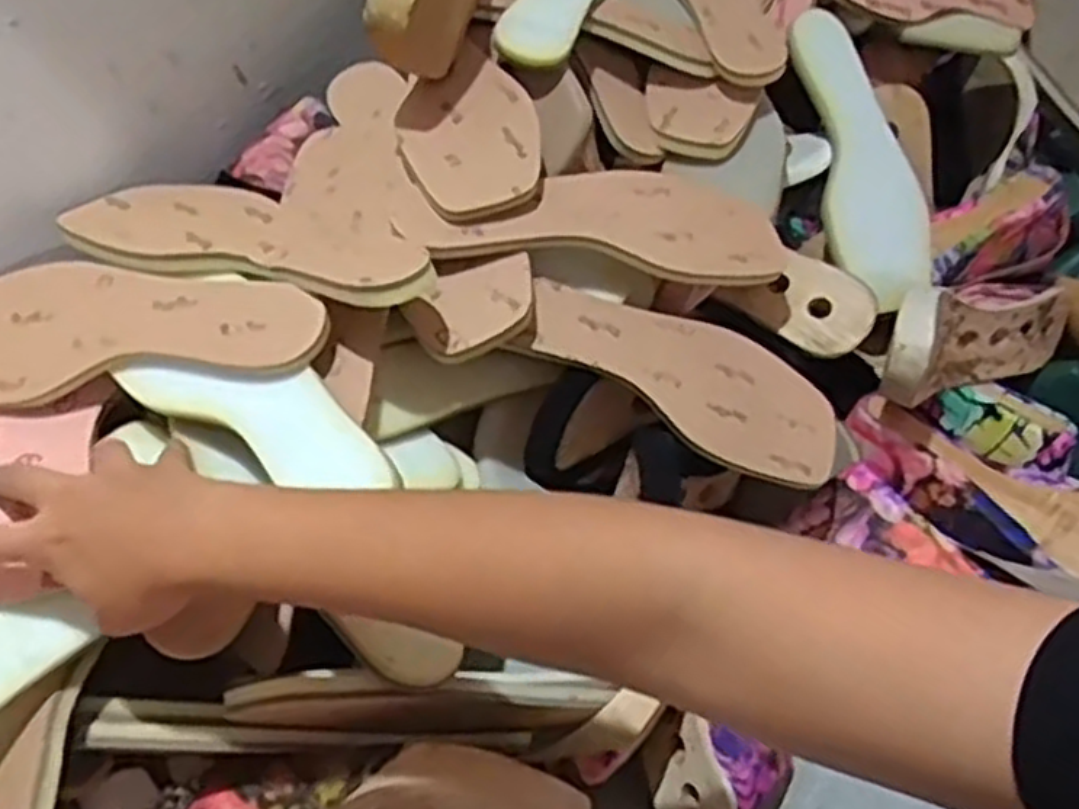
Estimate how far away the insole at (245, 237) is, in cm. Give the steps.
Endpoints: (57, 218), (435, 280)
Real size ≈ 21.6 cm
Size in the image = sqrt((435 - 57)^2 + (280 - 218)^2) = 383 px
Focal length ≈ 970 px
Depth = focal length * real size / size in the image = 970 * 21.6 / 383 = 54.7 cm
